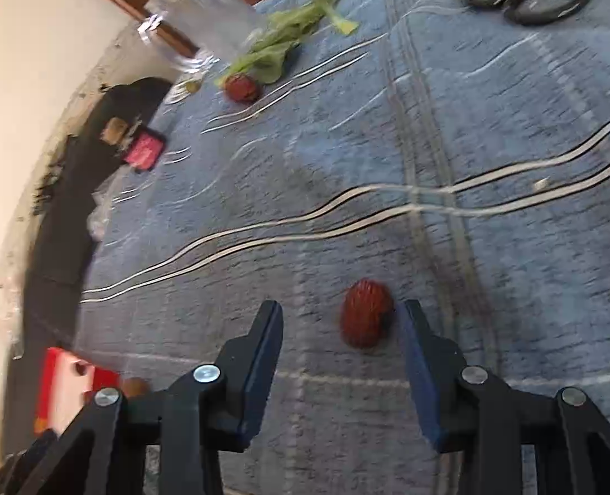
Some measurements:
camera range to the surface at [207, 325] - 21.3 centimetres
depth offset the surface at [124, 350] relative to the surface at [435, 190] - 16.0 centimetres
range to the surface at [183, 403] - 6.8 centimetres
depth reading for the surface at [601, 302] - 7.8 centimetres
the surface at [569, 176] or the surface at [262, 80] nearer camera - the surface at [569, 176]
